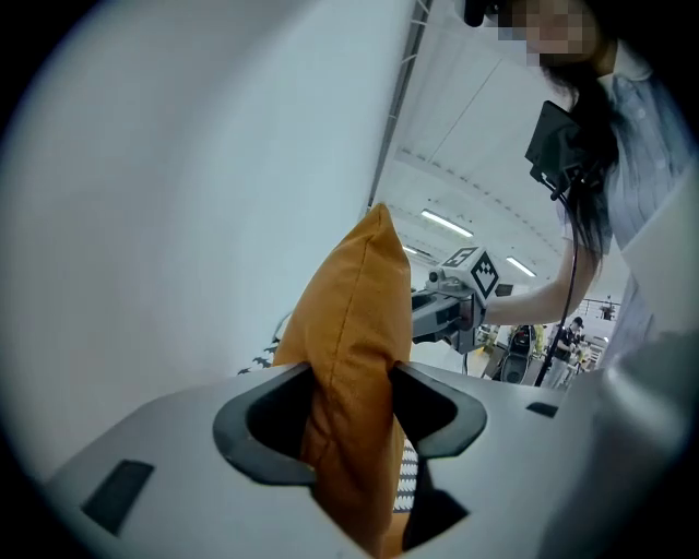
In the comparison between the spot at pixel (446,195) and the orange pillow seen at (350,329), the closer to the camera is the orange pillow seen at (350,329).
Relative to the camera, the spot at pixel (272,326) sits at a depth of 500 mm.
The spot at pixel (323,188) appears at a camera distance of 542 mm.
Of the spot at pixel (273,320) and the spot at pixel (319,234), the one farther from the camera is the spot at pixel (319,234).
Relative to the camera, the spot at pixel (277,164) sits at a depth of 244 mm.
